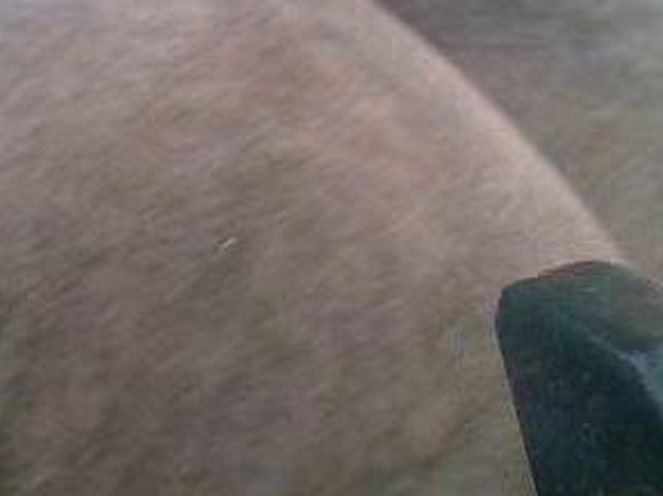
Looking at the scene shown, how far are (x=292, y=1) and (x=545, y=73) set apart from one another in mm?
237

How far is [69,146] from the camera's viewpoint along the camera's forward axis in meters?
0.130

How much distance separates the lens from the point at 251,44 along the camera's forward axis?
0.169m

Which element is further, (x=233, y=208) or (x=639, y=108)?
(x=639, y=108)

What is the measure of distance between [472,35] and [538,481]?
0.373m

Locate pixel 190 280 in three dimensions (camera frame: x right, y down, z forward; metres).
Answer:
(-0.020, 0.005, 0.130)

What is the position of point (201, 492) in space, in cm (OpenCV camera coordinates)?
(-1.8, 3.4, 12.7)

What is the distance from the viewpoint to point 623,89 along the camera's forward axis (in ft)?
1.318

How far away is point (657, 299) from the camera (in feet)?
0.284

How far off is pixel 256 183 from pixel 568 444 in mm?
70

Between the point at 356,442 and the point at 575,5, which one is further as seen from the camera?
the point at 575,5

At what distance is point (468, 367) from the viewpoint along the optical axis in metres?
0.154

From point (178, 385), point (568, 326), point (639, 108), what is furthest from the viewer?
point (639, 108)

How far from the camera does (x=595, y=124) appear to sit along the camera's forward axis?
1.258 feet

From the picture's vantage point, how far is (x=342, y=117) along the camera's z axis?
0.165 metres

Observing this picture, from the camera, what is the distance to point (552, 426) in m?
0.091

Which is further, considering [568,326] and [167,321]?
[167,321]

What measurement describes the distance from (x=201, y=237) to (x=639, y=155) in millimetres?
272

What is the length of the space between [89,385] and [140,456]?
1.2 cm

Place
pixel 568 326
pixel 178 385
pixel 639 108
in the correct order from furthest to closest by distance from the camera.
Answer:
pixel 639 108 > pixel 178 385 > pixel 568 326

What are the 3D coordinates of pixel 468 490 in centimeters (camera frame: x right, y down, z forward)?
(2.1, 3.9, 15.2)

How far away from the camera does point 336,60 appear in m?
0.180
